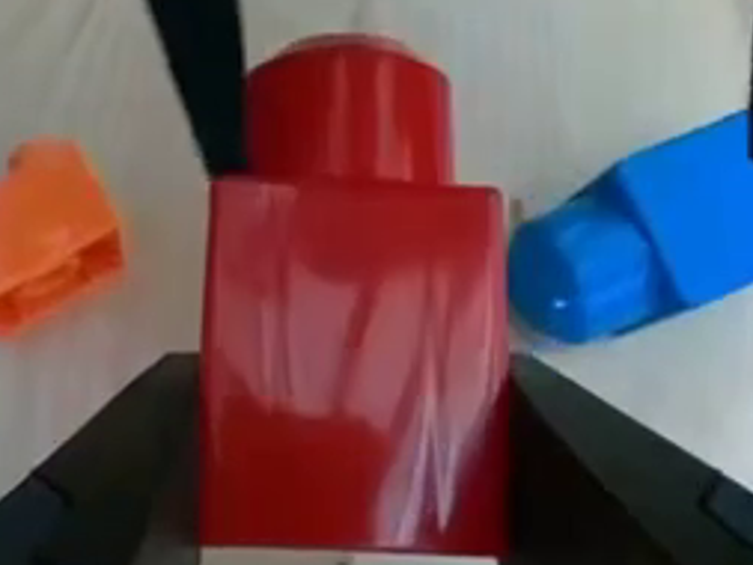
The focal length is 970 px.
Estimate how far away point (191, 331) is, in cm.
20.0
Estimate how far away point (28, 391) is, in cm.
19.3
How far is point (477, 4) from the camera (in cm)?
22.9
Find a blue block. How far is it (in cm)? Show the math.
Pixel: (686, 221)
Edges: (627, 162), (694, 305)
Apparent span = √((694 - 627)² + (305 - 162)²) = 158 px
Real span ≈ 3.0 cm
Distance = focal length × real span / apparent span = 970 × 3.0 / 158 = 18.4 cm
